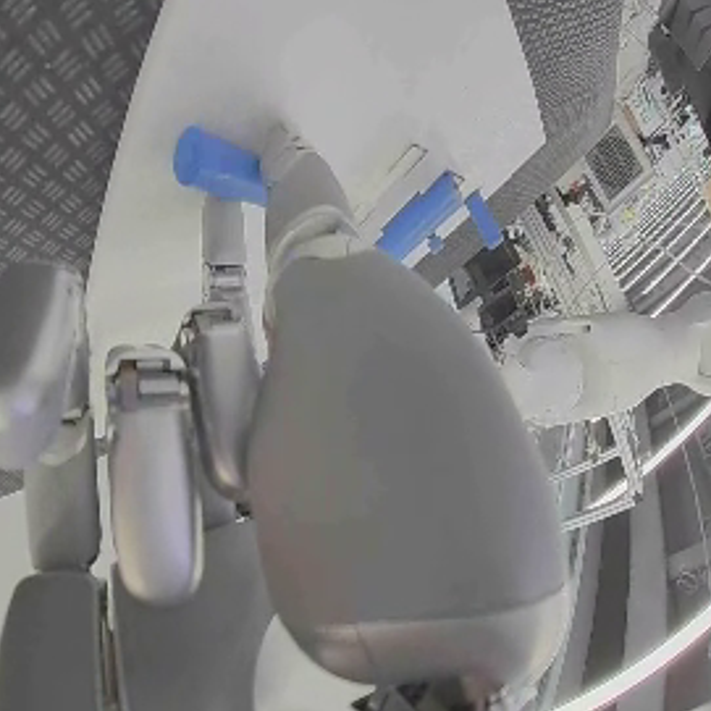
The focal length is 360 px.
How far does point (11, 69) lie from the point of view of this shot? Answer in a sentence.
The depth of point (11, 69) is 4.2 cm.
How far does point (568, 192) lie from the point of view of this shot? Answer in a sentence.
The depth of point (568, 192) is 257.0 cm.
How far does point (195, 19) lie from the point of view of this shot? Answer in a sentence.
The depth of point (195, 19) is 6.1 cm.
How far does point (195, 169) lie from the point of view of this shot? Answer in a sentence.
The depth of point (195, 169) is 8.7 cm.
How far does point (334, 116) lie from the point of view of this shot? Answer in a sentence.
The depth of point (334, 116) is 11.9 cm.
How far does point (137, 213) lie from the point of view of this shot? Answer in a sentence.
The depth of point (137, 213) is 9.8 cm.
